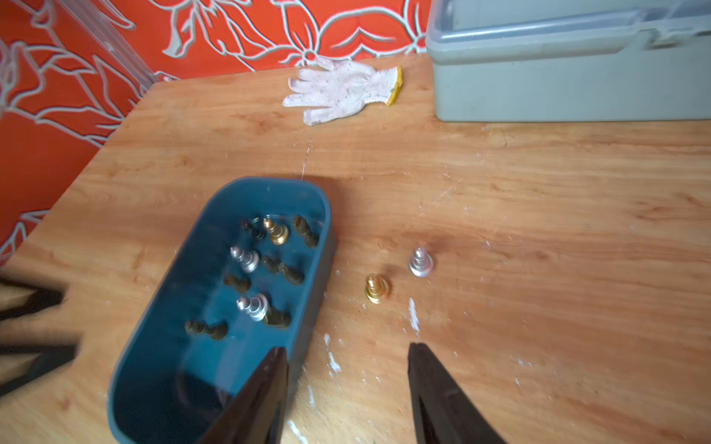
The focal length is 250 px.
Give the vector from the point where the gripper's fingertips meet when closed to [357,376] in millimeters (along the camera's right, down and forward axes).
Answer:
(8, 89, 138)

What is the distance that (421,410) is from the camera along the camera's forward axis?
0.085 metres

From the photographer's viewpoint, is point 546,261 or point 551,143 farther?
point 551,143

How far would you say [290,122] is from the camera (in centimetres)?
44.3

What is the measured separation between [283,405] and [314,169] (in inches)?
12.19

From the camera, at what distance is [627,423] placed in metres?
0.178

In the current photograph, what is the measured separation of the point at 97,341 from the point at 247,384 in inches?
15.97

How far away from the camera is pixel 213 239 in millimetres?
310

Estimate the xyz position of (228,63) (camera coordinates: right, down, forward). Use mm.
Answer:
(-290, -346, 604)

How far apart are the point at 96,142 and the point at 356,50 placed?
67.0 cm

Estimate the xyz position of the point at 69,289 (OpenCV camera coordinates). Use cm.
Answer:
(-43.0, 10.6, 38.3)

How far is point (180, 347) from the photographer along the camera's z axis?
27.7 cm

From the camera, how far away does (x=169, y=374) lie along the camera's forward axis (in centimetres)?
26.5

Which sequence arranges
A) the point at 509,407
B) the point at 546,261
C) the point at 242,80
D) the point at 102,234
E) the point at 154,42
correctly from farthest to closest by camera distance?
the point at 154,42
the point at 242,80
the point at 102,234
the point at 546,261
the point at 509,407

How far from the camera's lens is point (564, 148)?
0.288m

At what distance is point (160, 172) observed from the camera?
47.1 cm

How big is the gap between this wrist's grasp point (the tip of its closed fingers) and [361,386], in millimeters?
164

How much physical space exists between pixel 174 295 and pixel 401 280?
24.7 centimetres

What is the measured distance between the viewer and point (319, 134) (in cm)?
40.7

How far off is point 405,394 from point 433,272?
0.107 metres

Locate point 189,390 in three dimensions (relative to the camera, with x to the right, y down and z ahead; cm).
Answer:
(-16.6, 17.1, 26.1)

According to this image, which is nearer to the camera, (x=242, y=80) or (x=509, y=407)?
(x=509, y=407)

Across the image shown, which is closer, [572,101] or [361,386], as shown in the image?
[361,386]

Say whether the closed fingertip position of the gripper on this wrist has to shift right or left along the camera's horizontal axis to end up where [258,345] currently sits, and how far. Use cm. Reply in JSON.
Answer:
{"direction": "left", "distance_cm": 9.7}

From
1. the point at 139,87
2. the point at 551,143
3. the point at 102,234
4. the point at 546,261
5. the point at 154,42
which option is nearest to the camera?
the point at 546,261

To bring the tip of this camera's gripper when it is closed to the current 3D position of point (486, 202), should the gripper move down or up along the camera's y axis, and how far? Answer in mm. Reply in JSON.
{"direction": "up", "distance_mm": 65}

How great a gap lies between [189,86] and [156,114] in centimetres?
10.1
